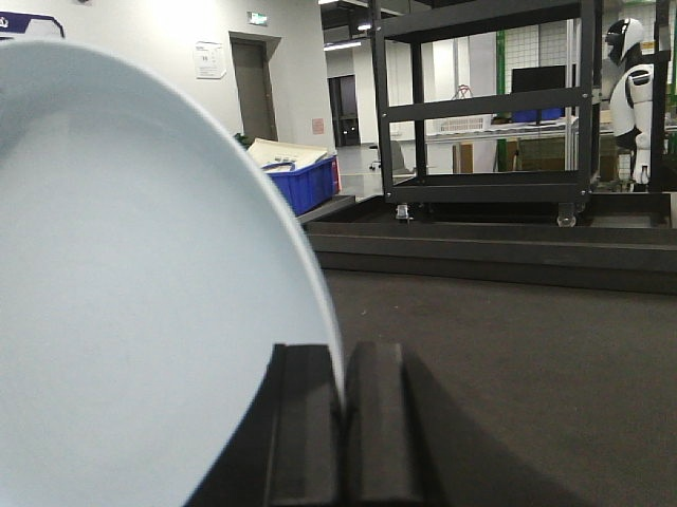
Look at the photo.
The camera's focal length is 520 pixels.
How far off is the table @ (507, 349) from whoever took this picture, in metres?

0.766 metres.

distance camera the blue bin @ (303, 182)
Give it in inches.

79.4 inches.

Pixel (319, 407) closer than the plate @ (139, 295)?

Yes.

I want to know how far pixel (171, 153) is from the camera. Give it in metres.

0.150 metres.

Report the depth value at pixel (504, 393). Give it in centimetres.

65.8 centimetres.

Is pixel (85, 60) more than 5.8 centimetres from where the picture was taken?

Yes.

